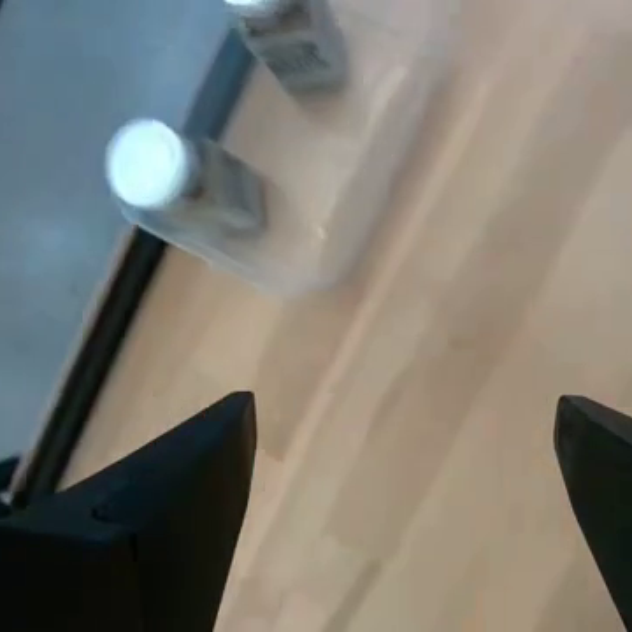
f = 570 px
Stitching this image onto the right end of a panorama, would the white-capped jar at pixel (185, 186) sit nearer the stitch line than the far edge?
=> yes
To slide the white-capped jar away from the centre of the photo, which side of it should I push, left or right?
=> right
